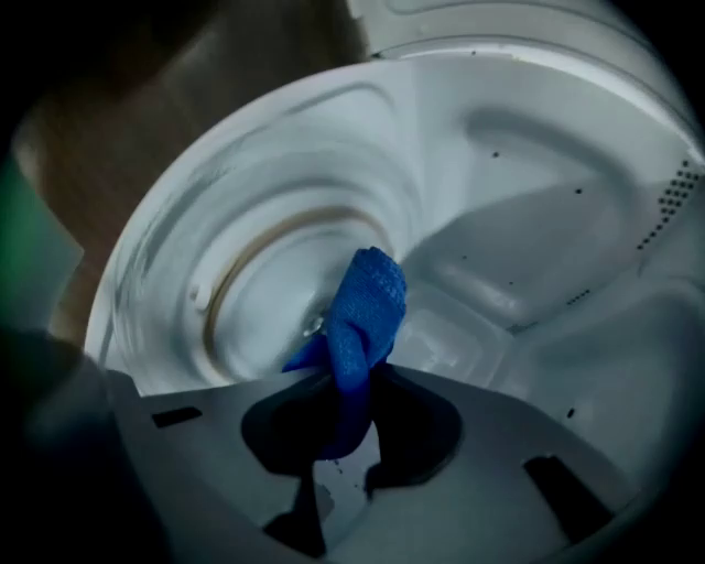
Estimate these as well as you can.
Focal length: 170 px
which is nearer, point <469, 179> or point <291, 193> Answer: Point <291, 193>.
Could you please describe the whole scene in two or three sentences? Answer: The camera looks into a white, rounded drum-like interior with small holes in its wall, much like the inside of a washer or dryer. A gripper with dark fingertips is holding a folded blue cloth in front of it. A brown surface is visible outside the drum at the upper left, and the edges of the view are dark.
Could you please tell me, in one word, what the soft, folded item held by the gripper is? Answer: Cloth
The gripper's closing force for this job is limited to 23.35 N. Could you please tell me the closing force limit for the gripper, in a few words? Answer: 23.35 N
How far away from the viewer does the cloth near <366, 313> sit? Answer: 3.5 inches.
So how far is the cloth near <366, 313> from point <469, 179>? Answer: 5.6 inches.
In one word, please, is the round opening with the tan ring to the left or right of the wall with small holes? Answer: Left
